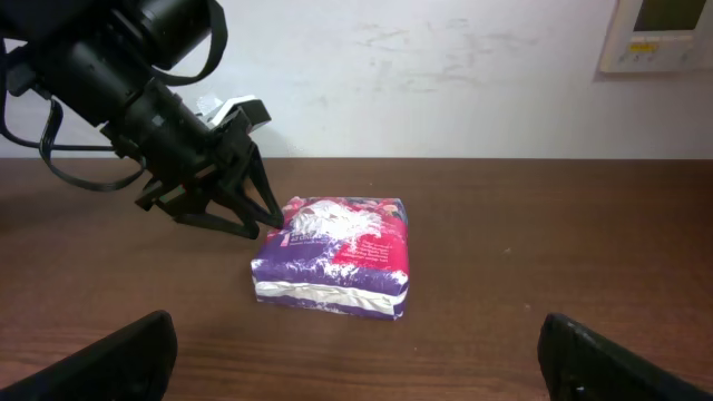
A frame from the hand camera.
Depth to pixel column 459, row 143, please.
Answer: Around 60.9 cm.
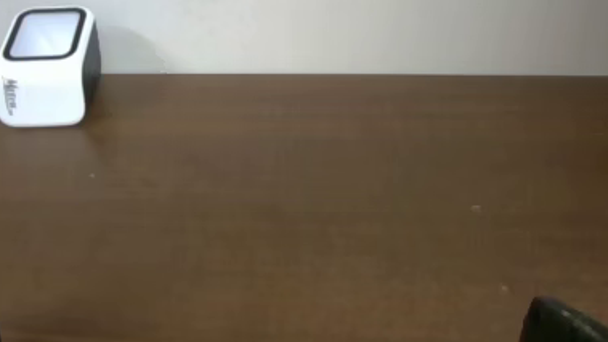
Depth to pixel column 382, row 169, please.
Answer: Around 45.5 cm.
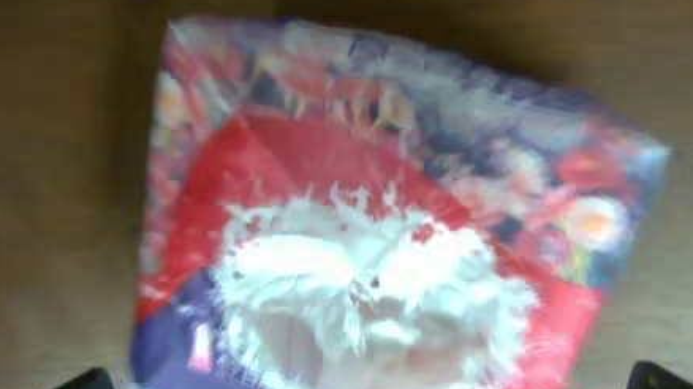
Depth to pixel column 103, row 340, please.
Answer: Around 22.8 cm.
